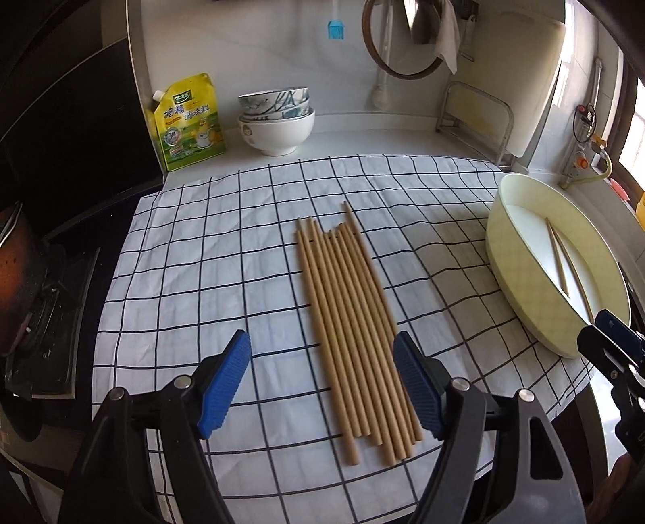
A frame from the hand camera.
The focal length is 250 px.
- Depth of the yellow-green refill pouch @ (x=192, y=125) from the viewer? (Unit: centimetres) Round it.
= 35
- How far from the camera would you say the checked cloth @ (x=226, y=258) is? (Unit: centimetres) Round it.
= 25
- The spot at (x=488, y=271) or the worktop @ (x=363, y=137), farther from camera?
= worktop @ (x=363, y=137)
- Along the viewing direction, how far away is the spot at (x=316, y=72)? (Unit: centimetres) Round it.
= 37
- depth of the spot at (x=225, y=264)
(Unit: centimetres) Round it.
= 25
